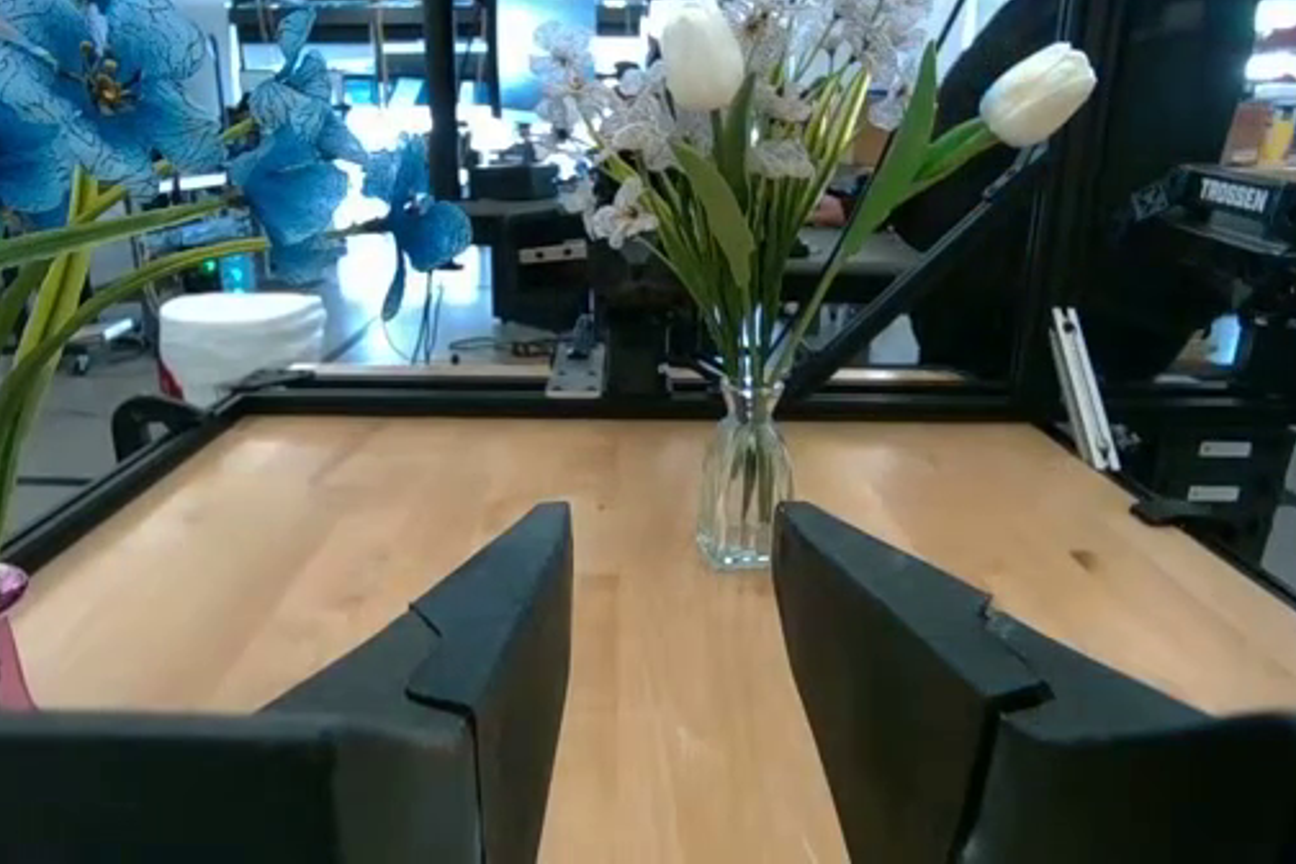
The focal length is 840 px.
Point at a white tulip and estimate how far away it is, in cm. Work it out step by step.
Position in the image: (1037, 96)
Opposite edges: (1017, 67), (1063, 125)
Span in pixels = √((1063 − 1017)² + (125 − 67)²) = 74 px
True span ≈ 3.2 cm
Depth = focal length × true span ÷ span in pixels = 840 × 3.2 ÷ 74 = 36.3 cm
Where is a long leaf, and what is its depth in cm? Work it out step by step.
Position in the image: (711, 191)
Opposite edges: (693, 150), (750, 271)
Span in pixels = √((750 − 693)² + (271 − 150)²) = 134 px
True span ≈ 6.9 cm
Depth = focal length × true span ÷ span in pixels = 840 × 6.9 ÷ 134 = 43.3 cm
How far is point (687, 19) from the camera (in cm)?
35.6
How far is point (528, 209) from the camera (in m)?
1.244
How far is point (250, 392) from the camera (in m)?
0.781
